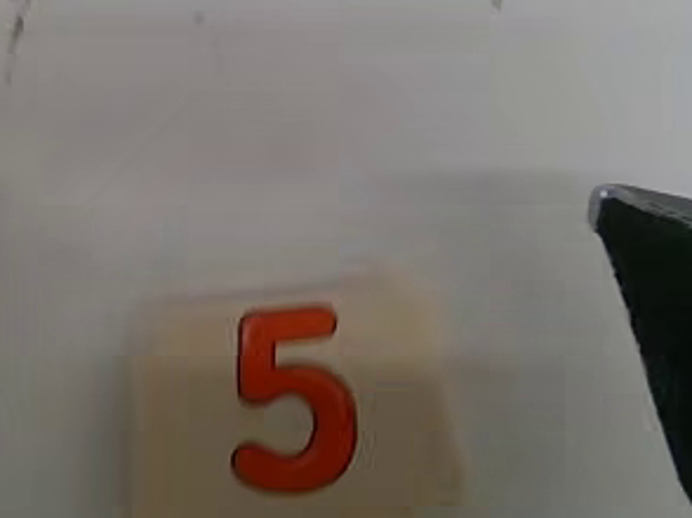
<question>Check which of the spot at pixel <337, 476> and the spot at pixel <243, 22> is farther from the camera.</question>
<answer>The spot at pixel <243, 22>.</answer>
<question>how about the spot at pixel <34, 436>, is it farther than 200 millimetres from the camera
(Y/N)</question>
<answer>N.</answer>
<question>Please determine how far apart the spot at pixel <151, 279> and the spot at pixel <243, 22> are. Spell it out.</question>
<answer>Forty-two millimetres.</answer>
<question>need distance the spot at pixel <38, 123> to the spot at pixel <38, 184>
Spell it out.</question>
<answer>Ten millimetres.</answer>
<question>What distance separates the spot at pixel <109, 335> from the camera? Spell it out.</question>
<answer>One hundred seven millimetres.</answer>
